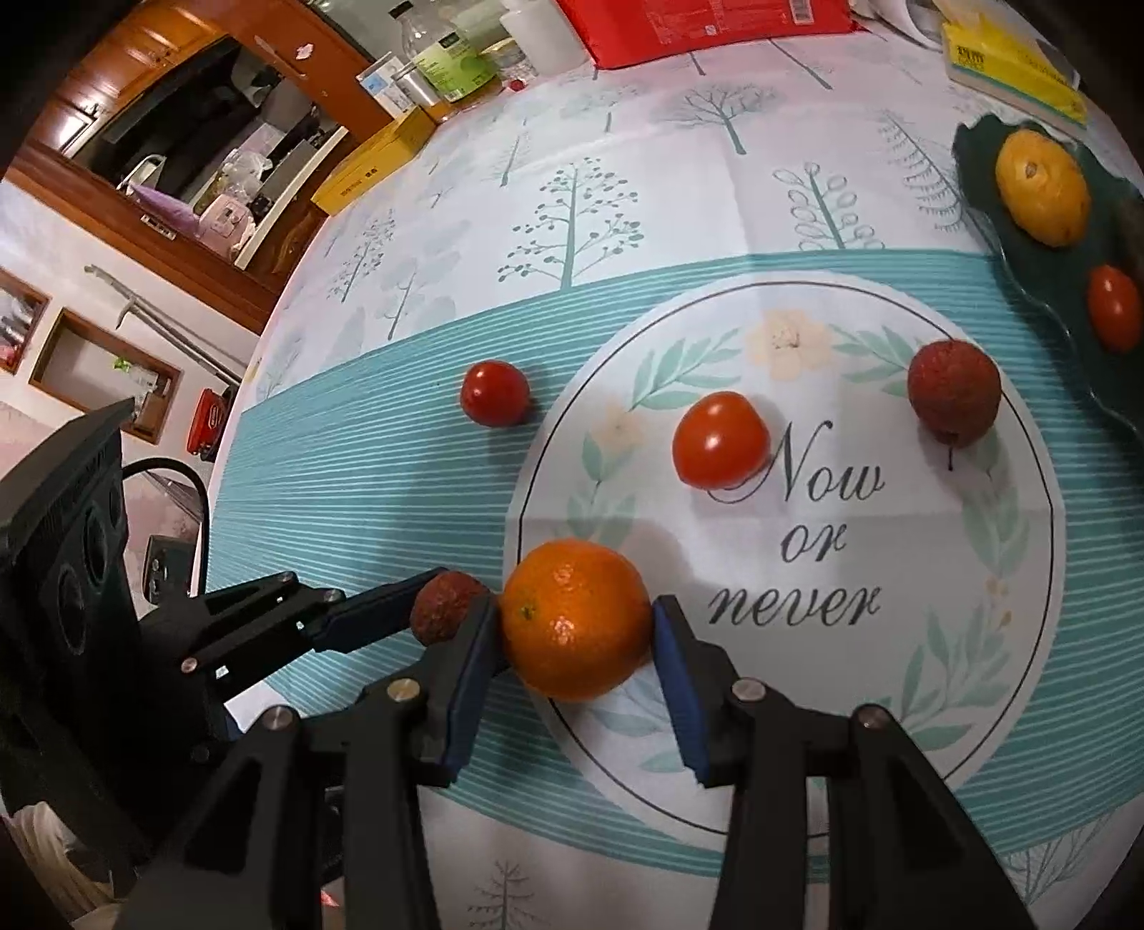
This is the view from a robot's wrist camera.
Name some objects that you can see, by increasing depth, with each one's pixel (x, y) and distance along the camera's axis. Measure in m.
- red tomato: [721, 441]; 0.112 m
- red tomato: [493, 393]; 0.159 m
- yellow box: [394, 146]; 0.371 m

